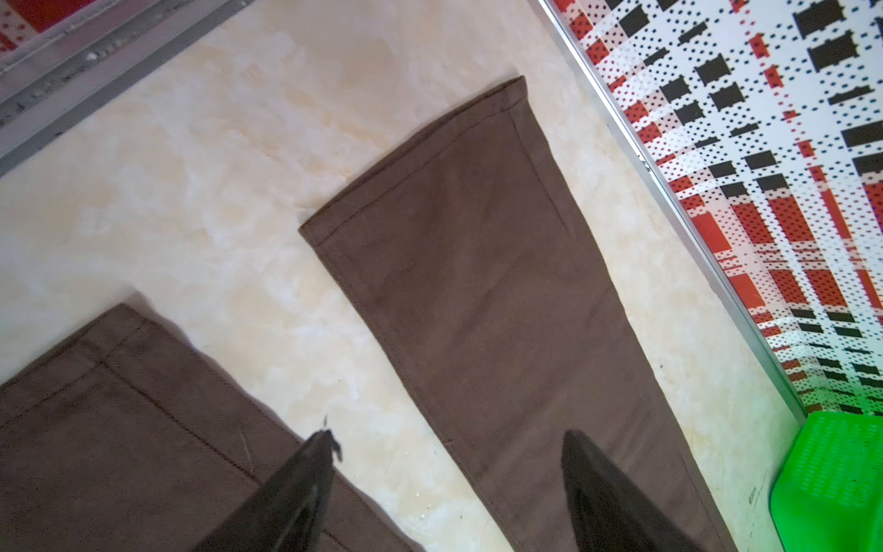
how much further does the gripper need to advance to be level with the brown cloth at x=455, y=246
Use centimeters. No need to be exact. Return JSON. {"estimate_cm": 17}
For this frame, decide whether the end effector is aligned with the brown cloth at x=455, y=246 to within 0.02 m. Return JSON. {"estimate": true}
